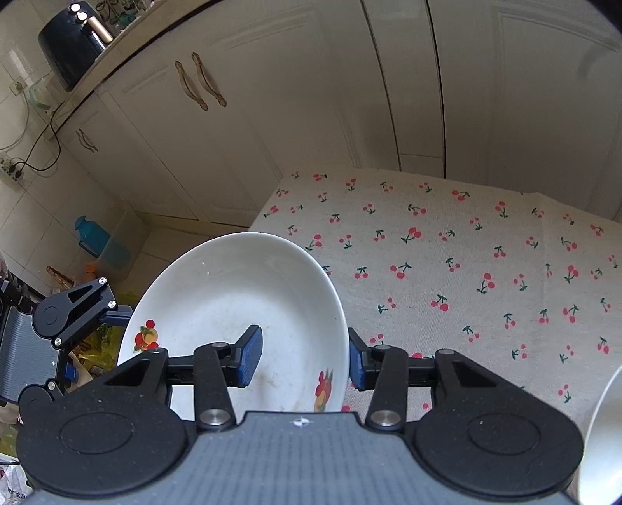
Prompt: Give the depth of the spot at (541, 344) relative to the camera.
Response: 5.7 inches

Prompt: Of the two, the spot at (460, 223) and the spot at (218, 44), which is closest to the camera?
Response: The spot at (460, 223)

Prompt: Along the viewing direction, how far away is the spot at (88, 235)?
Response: 46.0 inches

